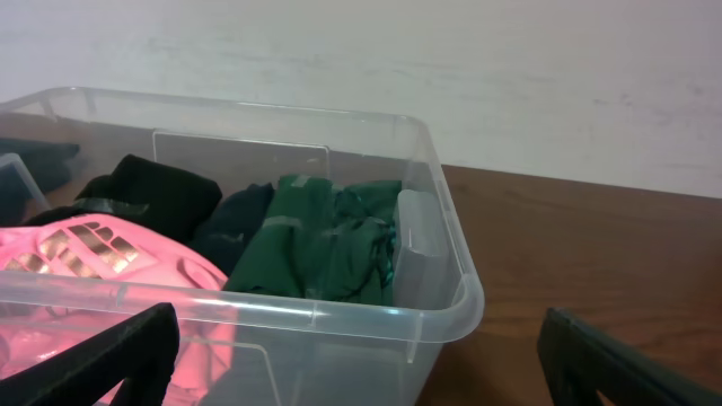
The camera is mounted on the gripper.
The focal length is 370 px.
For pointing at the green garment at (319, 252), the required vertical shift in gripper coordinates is down.
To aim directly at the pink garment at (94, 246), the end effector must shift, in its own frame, down.
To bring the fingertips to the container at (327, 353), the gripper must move 14 mm left, 66 mm down and 55 mm forward.
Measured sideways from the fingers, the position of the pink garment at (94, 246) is 187 mm left.
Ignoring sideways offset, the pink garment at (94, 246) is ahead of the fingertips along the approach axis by 147 mm.
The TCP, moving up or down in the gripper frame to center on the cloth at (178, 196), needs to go 74 mm down.
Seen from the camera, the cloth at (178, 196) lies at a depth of 360 mm.
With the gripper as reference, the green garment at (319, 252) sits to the left.
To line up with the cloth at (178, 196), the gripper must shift left.
